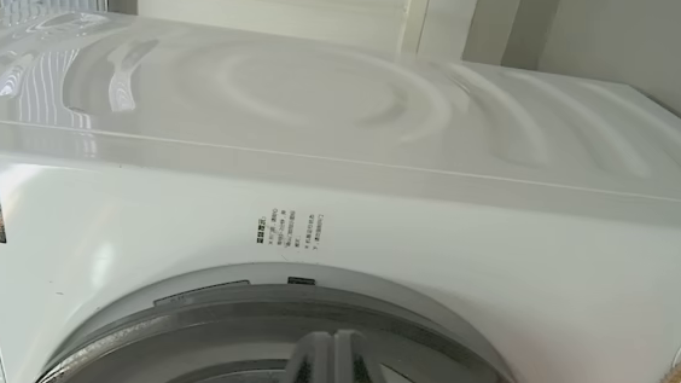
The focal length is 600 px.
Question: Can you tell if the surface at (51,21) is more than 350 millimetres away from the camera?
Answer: Yes

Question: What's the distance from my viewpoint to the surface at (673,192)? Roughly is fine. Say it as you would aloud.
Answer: Four hundred sixty-three millimetres

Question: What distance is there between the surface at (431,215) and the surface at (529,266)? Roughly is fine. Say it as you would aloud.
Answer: Eighty-six millimetres

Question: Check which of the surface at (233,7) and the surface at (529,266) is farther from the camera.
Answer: The surface at (233,7)

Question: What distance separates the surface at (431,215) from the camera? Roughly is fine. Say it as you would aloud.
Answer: Four hundred five millimetres

